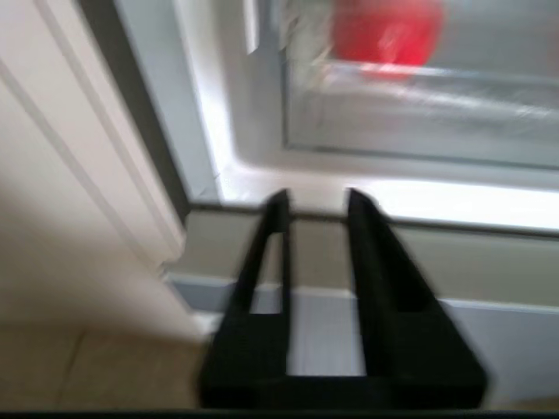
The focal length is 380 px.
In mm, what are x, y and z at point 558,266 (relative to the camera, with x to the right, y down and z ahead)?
(221, 45, 297)

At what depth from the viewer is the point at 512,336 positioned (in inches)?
12.99

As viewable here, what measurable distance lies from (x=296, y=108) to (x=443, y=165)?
0.12m

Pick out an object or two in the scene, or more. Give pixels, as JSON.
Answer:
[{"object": "fridge drawer", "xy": [437, 116]}]

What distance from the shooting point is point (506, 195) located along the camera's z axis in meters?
0.28

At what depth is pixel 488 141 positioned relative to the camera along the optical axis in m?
0.28

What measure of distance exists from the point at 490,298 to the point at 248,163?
0.21m

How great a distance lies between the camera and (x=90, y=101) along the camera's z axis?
0.846 feet

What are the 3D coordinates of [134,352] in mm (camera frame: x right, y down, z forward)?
(-369, 364, 983)

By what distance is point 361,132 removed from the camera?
0.28 m

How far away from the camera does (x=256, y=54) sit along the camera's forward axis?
0.728 ft

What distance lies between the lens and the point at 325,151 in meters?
0.28

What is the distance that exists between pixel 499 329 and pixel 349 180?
183 millimetres

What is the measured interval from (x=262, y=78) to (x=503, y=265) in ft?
0.77

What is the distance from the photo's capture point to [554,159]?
11.27 inches
